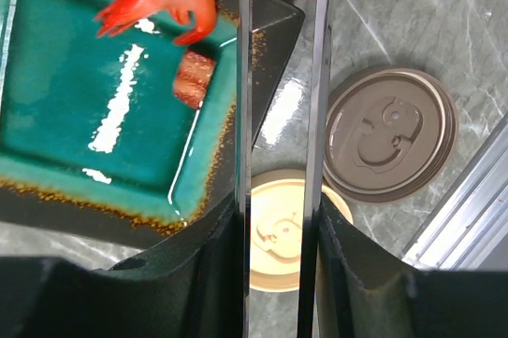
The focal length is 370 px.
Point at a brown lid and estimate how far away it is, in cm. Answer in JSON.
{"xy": [390, 133], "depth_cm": 30.2}
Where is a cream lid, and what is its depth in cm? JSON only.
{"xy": [278, 241], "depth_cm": 32.6}
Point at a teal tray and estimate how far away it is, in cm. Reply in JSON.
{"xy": [81, 115], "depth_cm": 24.7}
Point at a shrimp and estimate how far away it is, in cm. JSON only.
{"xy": [161, 3], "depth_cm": 21.2}
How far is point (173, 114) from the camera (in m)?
0.257
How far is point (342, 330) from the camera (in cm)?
5.5
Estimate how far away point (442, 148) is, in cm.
31.1
